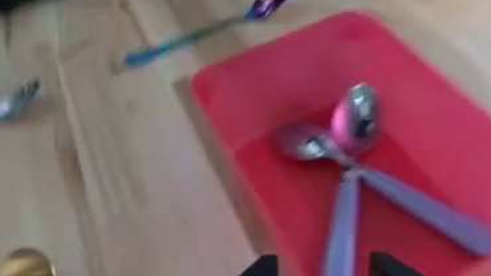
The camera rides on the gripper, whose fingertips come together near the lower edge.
How far should the end effector advance along its axis to be level with the gold spoon at pixel (27, 271)?
[A] 5.6 centimetres
[B] 11.9 centimetres
-> B
In the wrist view, how should the gripper be shifted to sit in line with the gold spoon at pixel (27, 271)?
[A] right 15.8 centimetres and down 6.9 centimetres
[B] left 15.8 centimetres and down 6.9 centimetres
[C] left 15.8 centimetres and up 6.9 centimetres
[D] right 15.8 centimetres and up 6.9 centimetres
-> B
